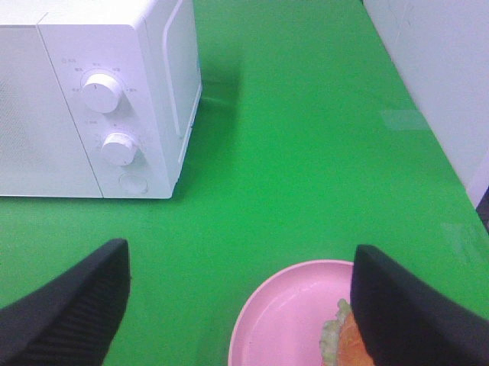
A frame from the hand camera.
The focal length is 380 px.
1. Suppose two copies of the white round timer knob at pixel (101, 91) slid sideways at the same speed in opposite directions. Which way, left or right, is the one that exits the photo first going?
left
2. If the white round timer knob were pushed sideways toward the image's middle, would it go left or right?
right
